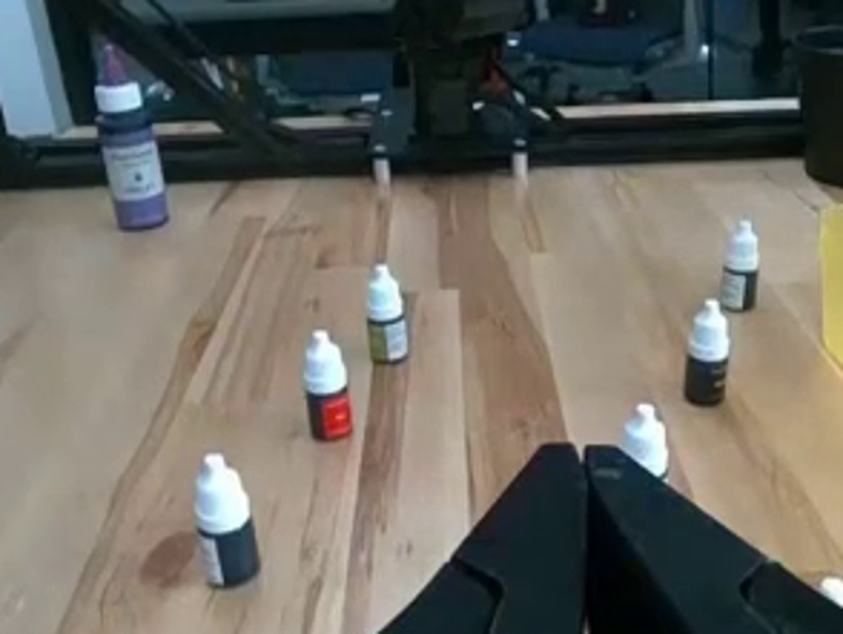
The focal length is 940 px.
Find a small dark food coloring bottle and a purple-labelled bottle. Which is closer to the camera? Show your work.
Small dark food coloring bottle: at (227, 529), depth ≈ 31.9 cm
Purple-labelled bottle: at (124, 127), depth ≈ 61.3 cm
Compare the depths: 31.9 < 61.3
Closer: small dark food coloring bottle
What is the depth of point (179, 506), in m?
0.368
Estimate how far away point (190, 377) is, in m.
0.460
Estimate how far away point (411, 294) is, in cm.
53.6
